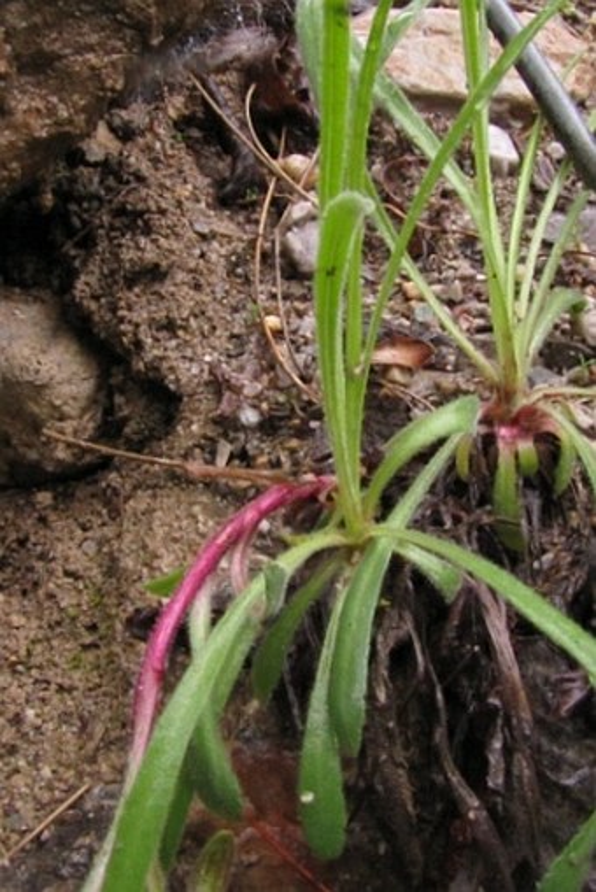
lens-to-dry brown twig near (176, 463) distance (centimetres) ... 44
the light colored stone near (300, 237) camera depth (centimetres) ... 49
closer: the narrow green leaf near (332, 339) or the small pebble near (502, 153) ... narrow green leaf
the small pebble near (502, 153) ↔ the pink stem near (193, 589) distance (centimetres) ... 17
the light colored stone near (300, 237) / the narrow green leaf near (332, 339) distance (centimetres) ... 10
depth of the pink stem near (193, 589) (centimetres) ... 40
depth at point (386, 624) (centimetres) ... 41
